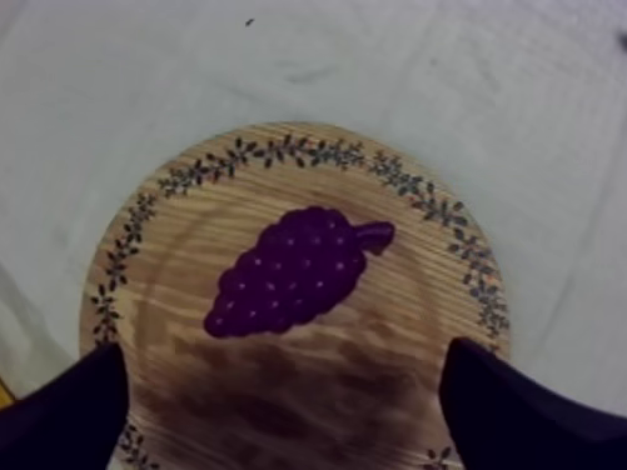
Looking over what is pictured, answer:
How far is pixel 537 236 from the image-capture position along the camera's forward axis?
13.27 inches

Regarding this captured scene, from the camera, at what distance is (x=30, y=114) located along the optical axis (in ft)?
1.363

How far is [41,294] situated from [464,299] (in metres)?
0.366

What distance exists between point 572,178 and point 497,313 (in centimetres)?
12.1

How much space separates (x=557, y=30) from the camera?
0.348 meters

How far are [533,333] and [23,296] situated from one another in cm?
44.7

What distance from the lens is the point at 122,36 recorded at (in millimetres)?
404

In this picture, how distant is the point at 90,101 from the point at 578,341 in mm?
463

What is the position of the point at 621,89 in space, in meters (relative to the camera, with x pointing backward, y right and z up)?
(-0.334, 0.261, 0.122)

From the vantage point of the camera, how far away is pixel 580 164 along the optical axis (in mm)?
336

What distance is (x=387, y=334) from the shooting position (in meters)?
0.345

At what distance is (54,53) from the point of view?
417mm

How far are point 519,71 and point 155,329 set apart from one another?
363 millimetres

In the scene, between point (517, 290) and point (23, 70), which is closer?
point (517, 290)

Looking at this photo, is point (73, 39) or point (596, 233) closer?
point (596, 233)

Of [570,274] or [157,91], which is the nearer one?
[570,274]

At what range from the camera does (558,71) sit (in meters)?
0.345

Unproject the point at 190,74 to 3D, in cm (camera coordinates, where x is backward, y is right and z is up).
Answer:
(-38.8, -10.3, 13.8)

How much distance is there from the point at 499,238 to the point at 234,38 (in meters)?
0.270

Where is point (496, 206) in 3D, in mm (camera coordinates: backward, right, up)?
(-347, 138, 21)

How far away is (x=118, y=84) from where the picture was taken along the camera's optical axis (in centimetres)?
40.0
